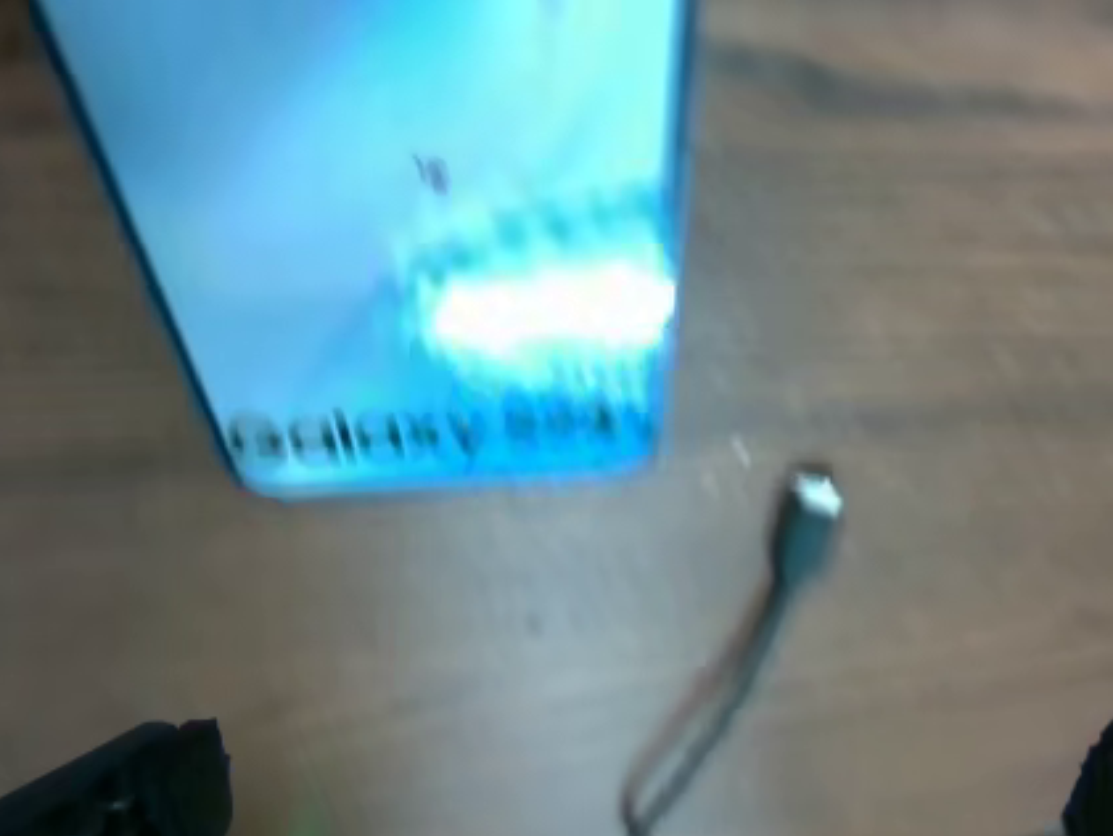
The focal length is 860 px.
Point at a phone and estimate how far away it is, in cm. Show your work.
Pixel: (395, 160)
Opposite edges: (133, 244), (680, 244)
Span in the image = 680 - 133 = 547 px
Real span ~ 7.4 cm
Depth = focal length * real span / span in the image = 860 * 7.4 / 547 = 11.6 cm
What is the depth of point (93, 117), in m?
0.101
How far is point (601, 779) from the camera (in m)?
0.273
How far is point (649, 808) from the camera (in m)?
0.296
